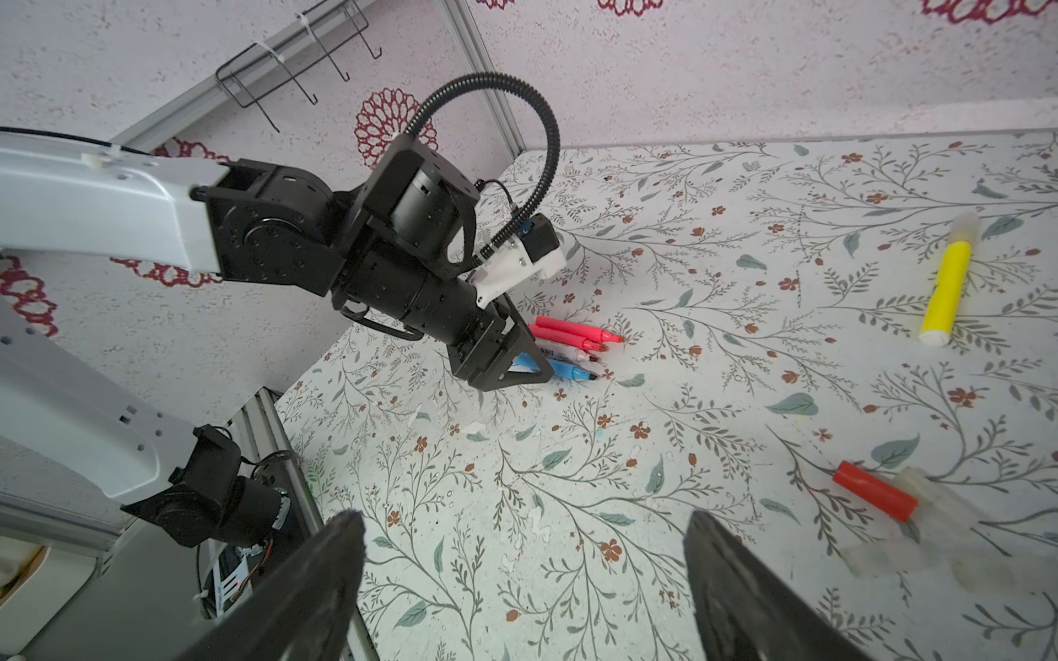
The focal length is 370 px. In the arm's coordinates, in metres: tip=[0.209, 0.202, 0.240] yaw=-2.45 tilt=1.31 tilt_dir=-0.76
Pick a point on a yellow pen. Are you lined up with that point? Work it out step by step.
Yellow pen: at (938, 322)
Spot straight below the gripper: (675, 655)
Error right in the picture ≈ 0.245 m
Error up in the picture ≈ 0.162 m
Picture right, in the arm's axes = (cos(yaw), sin(yaw)) = (cos(-2.45), sin(-2.45)) = (-0.770, -0.638)
Picture up, in the arm's axes = (-sin(yaw), cos(yaw)) = (0.638, -0.770)
Move = error right × picture right + error up × picture up = 0.245 × (-0.770, -0.638) + 0.162 × (0.638, -0.770) = (-0.085, -0.281) m
New position = tip + move = (0.209, 0.202) + (-0.085, -0.281) = (0.124, -0.079) m
Distance to move = √((-0.085)² + (-0.281)²) = 0.294 m
Lined up (within 0.02 m)? 0.294 ≥ 0.02, so no
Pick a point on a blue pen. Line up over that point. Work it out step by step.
Blue pen: at (567, 370)
Spot straight below the gripper: (675, 655)
Error right in the picture ≈ -0.043 m
Error up in the picture ≈ 0.223 m
Picture right, in the arm's axes = (cos(yaw), sin(yaw)) = (cos(-2.45), sin(-2.45)) = (-0.770, -0.638)
Picture up, in the arm's axes = (-sin(yaw), cos(yaw)) = (0.638, -0.770)
Move = error right × picture right + error up × picture up = -0.043 × (-0.770, -0.638) + 0.223 × (0.638, -0.770) = (0.175, -0.144) m
New position = tip + move = (0.209, 0.202) + (0.175, -0.144) = (0.384, 0.058) m
Distance to move = √(0.175² + (-0.144)²) = 0.227 m
Lined up already (within 0.02 m)? 0.227 ≥ 0.02, so no
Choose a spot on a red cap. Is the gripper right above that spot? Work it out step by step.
Red cap: at (854, 478)
Spot straight below the gripper: (675, 655)
Error right in the picture ≈ 0.140 m
Error up in the picture ≈ 0.074 m
Picture right, in the arm's axes = (cos(yaw), sin(yaw)) = (cos(-2.45), sin(-2.45)) = (-0.770, -0.638)
Picture up, in the arm's axes = (-sin(yaw), cos(yaw)) = (0.638, -0.770)
Move = error right × picture right + error up × picture up = 0.140 × (-0.770, -0.638) + 0.074 × (0.638, -0.770) = (-0.061, -0.146) m
New position = tip + move = (0.209, 0.202) + (-0.061, -0.146) = (0.148, 0.056) m
Distance to move = √((-0.061)² + (-0.146)²) = 0.158 m
Lined up (within 0.02 m)? 0.158 ≥ 0.02, so no
